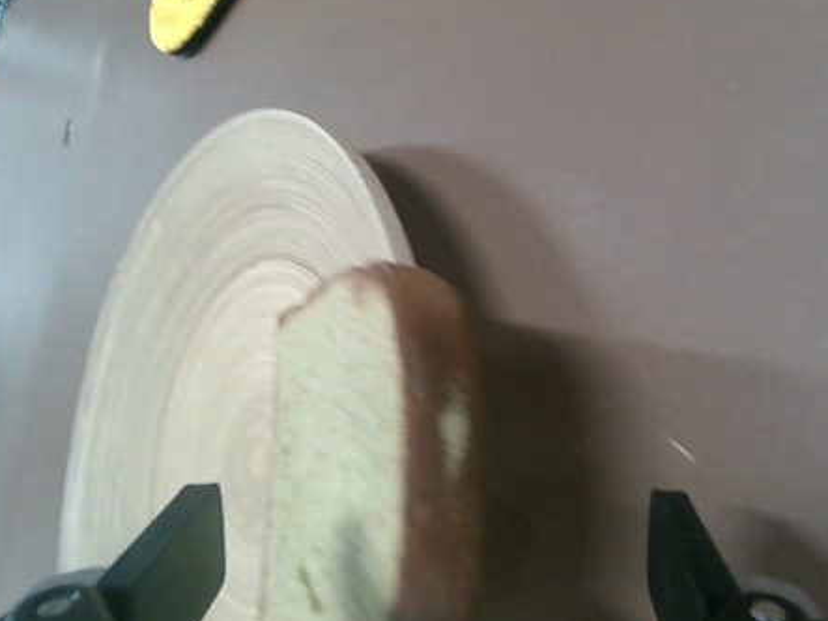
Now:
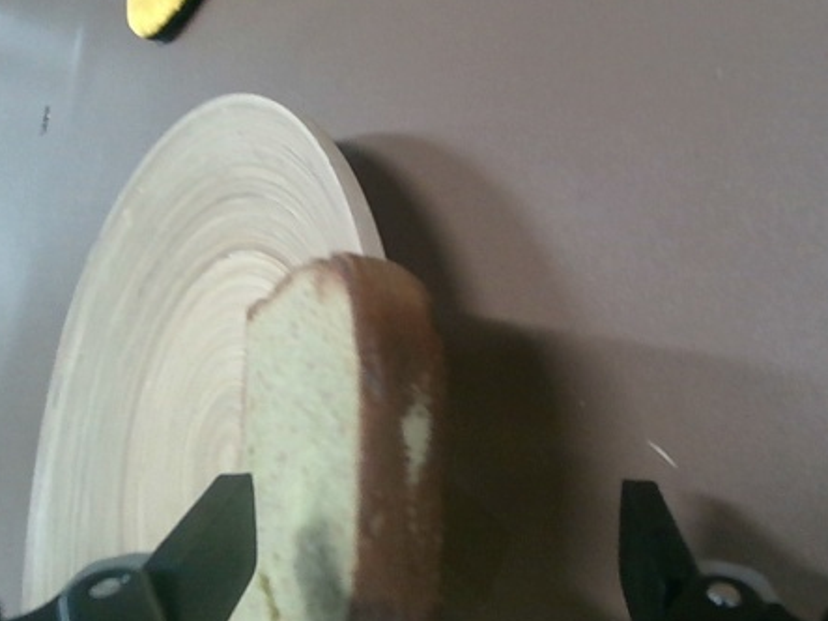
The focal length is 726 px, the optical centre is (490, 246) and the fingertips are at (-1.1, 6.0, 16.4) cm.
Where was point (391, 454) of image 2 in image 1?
[433, 449]
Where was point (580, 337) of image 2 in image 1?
[601, 340]
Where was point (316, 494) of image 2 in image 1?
[357, 489]
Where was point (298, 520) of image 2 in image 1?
[338, 514]
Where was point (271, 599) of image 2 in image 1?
[312, 590]
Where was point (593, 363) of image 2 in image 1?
[614, 365]
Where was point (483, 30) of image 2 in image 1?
[502, 47]
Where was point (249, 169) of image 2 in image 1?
[277, 181]
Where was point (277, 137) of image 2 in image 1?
[306, 151]
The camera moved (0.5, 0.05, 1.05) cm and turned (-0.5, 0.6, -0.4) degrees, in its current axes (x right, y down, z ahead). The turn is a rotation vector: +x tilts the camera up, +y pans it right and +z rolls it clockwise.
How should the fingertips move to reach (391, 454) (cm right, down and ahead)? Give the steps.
Match in image 1: (433, 449)
Lens distortion: small
Corrected for the turn = (433, 449) rotated by (0.5, -0.6, 0.4) degrees = (424, 442)
Parallax in x = 424 - 391 = 33 px
Pixels from centre = 424 - 490 = -66 px
Depth = (focal length * move right - pixels from centre * move ahead) / parallax = (726 * 0.5 - (-66) * 1.05) / 33 = (363 - (-69.3)) / 33 = 432.3 / 33 = 13.1 cm
Right of the camera = (x - centre x) * depth / focal length = (391 - 490) * 13.1 / 726 = -1.8 cm
Down from the camera = (y - centre y) * depth / focal length = (454 - 246) * 13.1 / 726 = 3.8 cm
Offset = (right, down, depth) - fingertips = (-1.8, 3.8, 13.1) - (-1.1, 6.0, 16.4) = (-0.7, -2.2, -3.3) cm
Between the fingers? no
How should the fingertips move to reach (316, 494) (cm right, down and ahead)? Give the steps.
Match in image 1: (357, 489)
Lens distortion: small
Corrected for the turn = (357, 489) rotated by (0.5, -0.6, 0.4) degrees = (348, 481)
Parallax in x = 348 - 316 = 32 px
Pixels from centre = 348 - 490 = -142 px
Depth = (focal length * move right - pixels from centre * move ahead) / parallax = (726 * 0.5 - (-142) * 1.05) / 32 = (363 - (-149.1)) / 32 = 512.1 / 32 = 16.0 cm
Right of the camera = (x - centre x) * depth / focal length = (316 - 490) * 16.0 / 726 = -3.8 cm
Down from the camera = (y - centre y) * depth / focal length = (494 - 246) * 16.0 / 726 = 5.5 cm
Offset = (right, down, depth) - fingertips = (-3.8, 5.5, 16.0) - (-1.1, 6.0, 16.4) = (-2.7, -0.5, -0.4) cm
Between the fingers? maybe
